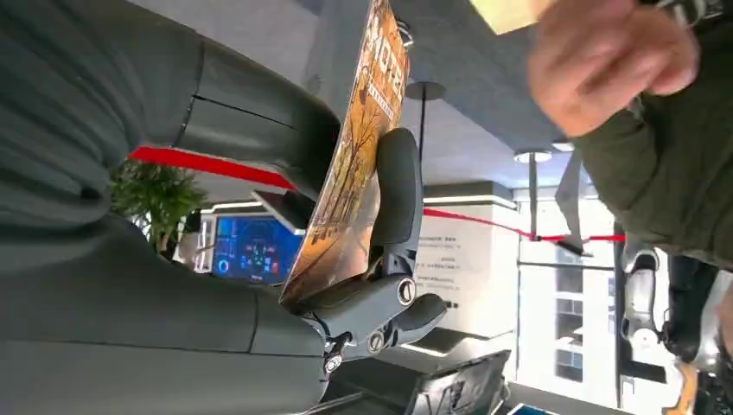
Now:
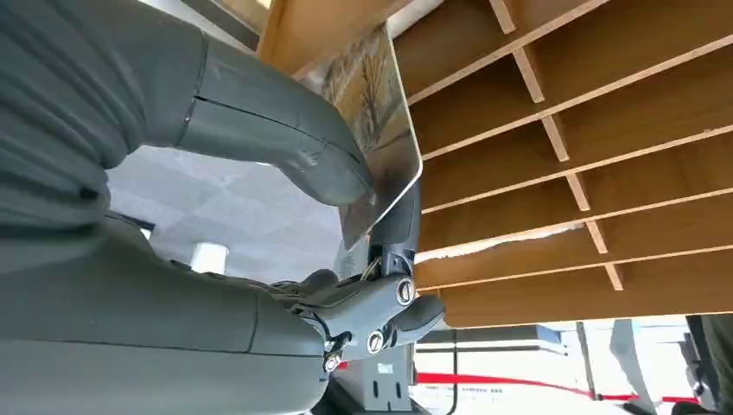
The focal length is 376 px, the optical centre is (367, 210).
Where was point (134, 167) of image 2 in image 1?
out of view
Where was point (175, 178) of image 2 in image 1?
out of view
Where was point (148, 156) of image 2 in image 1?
out of view
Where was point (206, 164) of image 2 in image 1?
out of view
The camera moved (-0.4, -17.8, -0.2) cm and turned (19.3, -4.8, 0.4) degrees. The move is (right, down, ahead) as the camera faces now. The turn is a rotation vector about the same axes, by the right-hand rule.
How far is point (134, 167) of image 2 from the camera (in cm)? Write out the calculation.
In image 1: out of view, so can't triangulate
Depth ≈ 187.3 cm
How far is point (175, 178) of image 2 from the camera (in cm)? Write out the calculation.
In image 1: out of view, so can't triangulate
Depth ≈ 193.8 cm
